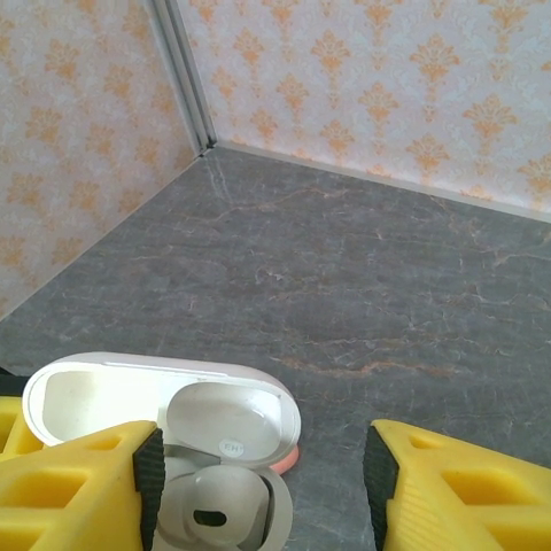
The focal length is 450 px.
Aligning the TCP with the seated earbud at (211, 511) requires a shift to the left.
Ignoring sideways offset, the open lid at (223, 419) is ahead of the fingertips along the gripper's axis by 0.011m.
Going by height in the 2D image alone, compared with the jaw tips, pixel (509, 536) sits lower.
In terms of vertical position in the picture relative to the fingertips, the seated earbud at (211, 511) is further down.
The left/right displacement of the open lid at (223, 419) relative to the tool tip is 0.009m left.
